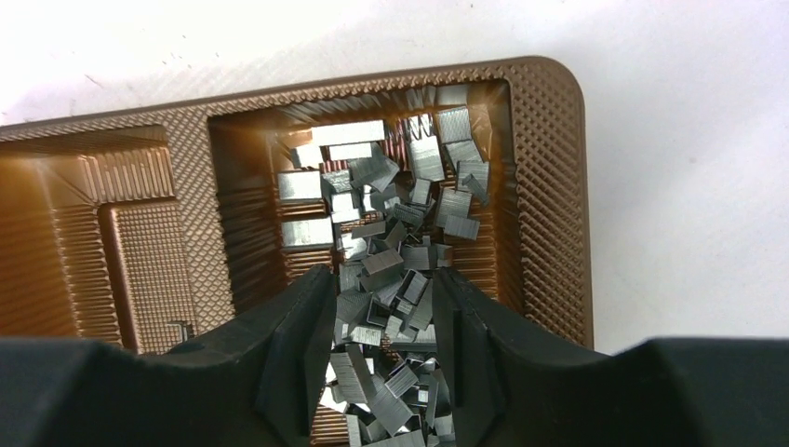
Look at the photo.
Query: Tell me which way, left or right, the TCP should go for the brown tray at (143, 213).
Result: left
Query: how far till the fingertips are even with the brown tray at (143, 213)
(Unit: mm)
Result: 41
